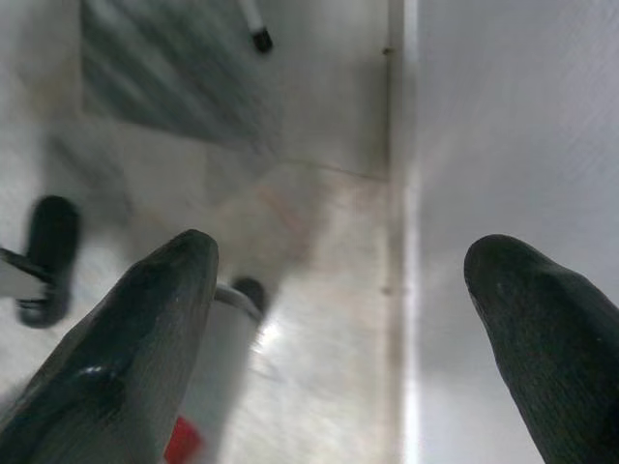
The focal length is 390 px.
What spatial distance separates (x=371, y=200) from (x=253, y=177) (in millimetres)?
195

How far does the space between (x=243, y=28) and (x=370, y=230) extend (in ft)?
1.255

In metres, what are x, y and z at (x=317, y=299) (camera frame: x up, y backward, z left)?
(-0.116, -0.640, -0.014)

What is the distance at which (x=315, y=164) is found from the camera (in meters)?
0.636

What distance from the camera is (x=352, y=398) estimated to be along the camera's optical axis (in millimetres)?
648

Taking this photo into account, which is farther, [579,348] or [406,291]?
[406,291]

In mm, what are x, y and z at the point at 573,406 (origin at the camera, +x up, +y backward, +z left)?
(-29, -63, -42)

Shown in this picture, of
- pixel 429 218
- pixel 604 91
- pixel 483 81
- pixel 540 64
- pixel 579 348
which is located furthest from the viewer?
pixel 429 218

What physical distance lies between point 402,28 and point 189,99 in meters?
0.344

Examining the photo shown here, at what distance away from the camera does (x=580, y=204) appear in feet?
0.856

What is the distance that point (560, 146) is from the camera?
0.908 ft

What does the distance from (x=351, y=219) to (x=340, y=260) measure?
0.225 ft

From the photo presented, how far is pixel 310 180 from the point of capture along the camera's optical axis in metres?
0.636

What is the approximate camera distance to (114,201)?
61.5 cm

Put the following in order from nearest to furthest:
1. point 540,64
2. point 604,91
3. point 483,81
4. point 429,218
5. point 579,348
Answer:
point 579,348, point 604,91, point 540,64, point 483,81, point 429,218

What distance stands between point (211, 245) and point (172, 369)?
3.6cm

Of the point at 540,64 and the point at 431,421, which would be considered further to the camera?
the point at 431,421

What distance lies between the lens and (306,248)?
637mm

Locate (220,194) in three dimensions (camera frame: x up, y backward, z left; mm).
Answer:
(53, -625, 142)

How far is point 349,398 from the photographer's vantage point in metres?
0.647

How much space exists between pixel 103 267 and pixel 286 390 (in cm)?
35.1

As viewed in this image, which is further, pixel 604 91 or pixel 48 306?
pixel 48 306

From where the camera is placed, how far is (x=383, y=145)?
646mm
